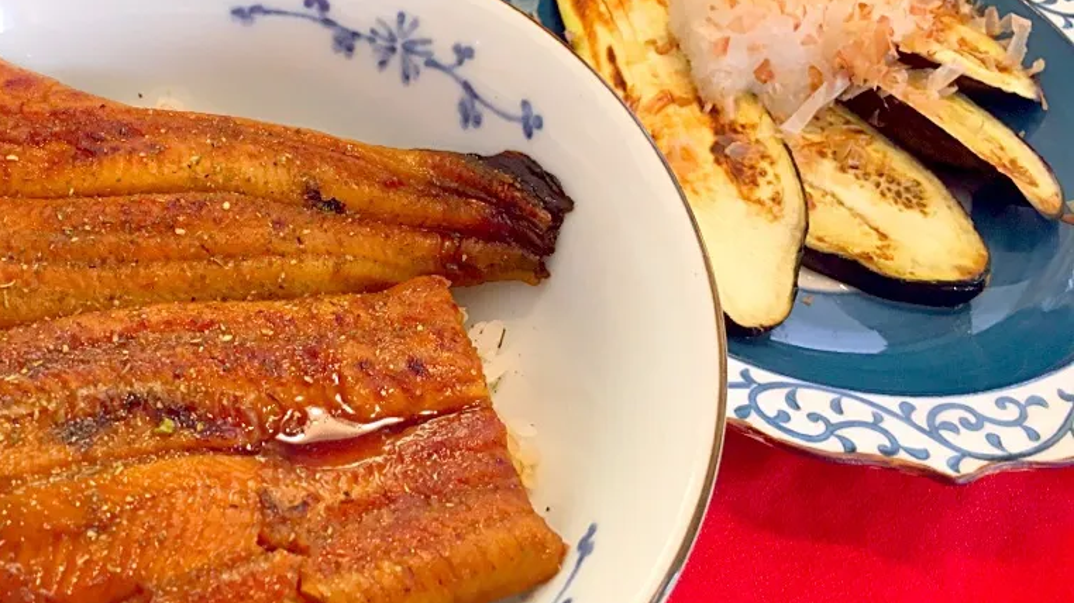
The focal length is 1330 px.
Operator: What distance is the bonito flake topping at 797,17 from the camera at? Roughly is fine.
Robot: That's 31cm.
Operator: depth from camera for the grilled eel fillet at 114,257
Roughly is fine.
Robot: About 22cm from the camera.
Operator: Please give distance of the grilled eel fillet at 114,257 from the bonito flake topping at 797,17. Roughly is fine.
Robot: Estimated: 18cm.
